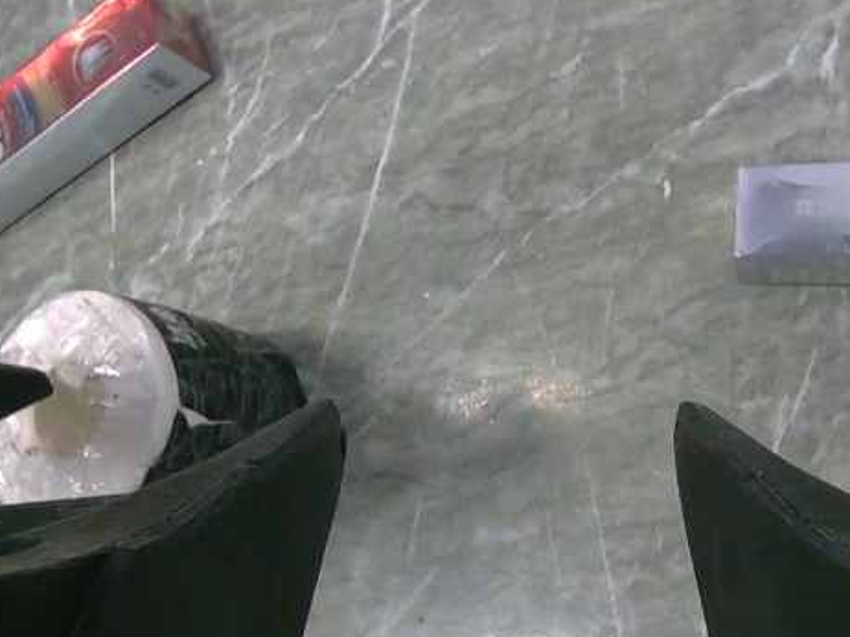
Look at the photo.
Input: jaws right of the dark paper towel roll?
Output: yes
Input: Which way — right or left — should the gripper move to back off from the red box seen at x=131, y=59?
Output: right
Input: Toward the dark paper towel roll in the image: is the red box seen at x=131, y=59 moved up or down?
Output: down
